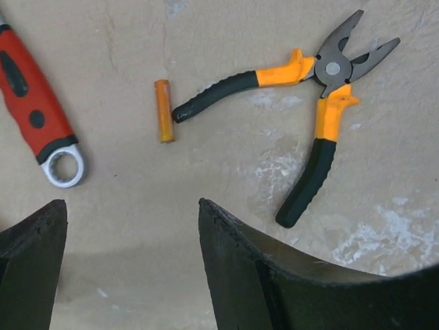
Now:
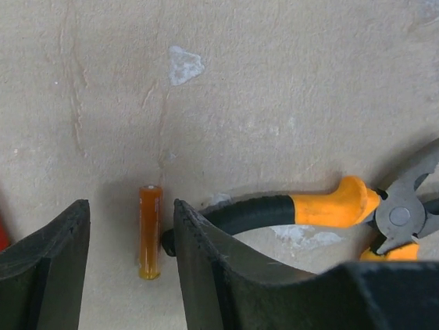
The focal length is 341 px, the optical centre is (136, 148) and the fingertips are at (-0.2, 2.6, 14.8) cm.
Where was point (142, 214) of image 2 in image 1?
[157, 97]
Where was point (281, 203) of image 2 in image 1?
[247, 74]
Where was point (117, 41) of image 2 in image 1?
out of view
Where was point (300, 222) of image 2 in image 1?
[262, 84]
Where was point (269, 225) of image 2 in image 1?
[242, 90]
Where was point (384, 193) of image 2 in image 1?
[318, 55]
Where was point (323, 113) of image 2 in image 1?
[270, 17]
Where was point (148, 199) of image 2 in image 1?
[159, 86]
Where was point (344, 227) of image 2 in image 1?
[296, 84]
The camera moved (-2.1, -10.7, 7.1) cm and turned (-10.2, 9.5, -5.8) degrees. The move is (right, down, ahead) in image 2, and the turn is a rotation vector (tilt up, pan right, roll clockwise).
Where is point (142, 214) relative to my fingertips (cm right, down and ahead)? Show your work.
In image 1: (157, 97)
Lens distortion: small
Without the rotation = (157, 97) rotated by (10.2, -9.5, 5.8) degrees = (108, 32)
Disparity in y = 32 - 214 = -182 px
Pixels from centre = 32 - 148 = -116 px
Depth = (focal length * move down - pixels from centre * move ahead) / disparity = (341 * (-10.7) - (-116) * 7.1) / (-182) = (-3648.7 - (-823.6)) / (-182) = -2825.1 / (-182) = 15.5 cm
Right of the camera = (x - centre x) * depth / focal length = (142 - 136) * 15.5 / 341 = 0.3 cm
Down from the camera = (y - centre y) * depth / focal length = (214 - 148) * 15.5 / 341 = 3.0 cm
From the fingertips = (right, down, depth) - fingertips = (0.3, 3.0, 15.5) - (-0.2, 2.6, 14.8) = (0.5, 0.4, 0.7) cm
Between the fingers? yes
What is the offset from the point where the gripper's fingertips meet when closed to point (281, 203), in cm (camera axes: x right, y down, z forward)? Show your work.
In image 1: (247, 74)
Lens distortion: small
Without the rotation = (247, 74) rotated by (10.2, -9.5, 5.8) degrees = (201, 21)
Disparity in y = 21 - 203 = -182 px
Pixels from centre = 21 - 148 = -127 px
Depth = (focal length * move down - pixels from centre * move ahead) / disparity = (341 * (-10.7) - (-127) * 7.1) / (-182) = (-3648.7 - (-901.7)) / (-182) = -2747 / (-182) = 15.1 cm
Right of the camera = (x - centre x) * depth / focal length = (281 - 136) * 15.1 / 341 = 6.4 cm
Down from the camera = (y - centre y) * depth / focal length = (203 - 148) * 15.1 / 341 = 2.4 cm
From the fingertips = (right, down, depth) - fingertips = (6.4, 2.4, 15.1) - (-0.2, 2.6, 14.8) = (6.6, -0.2, 0.3) cm
Between the fingers? no
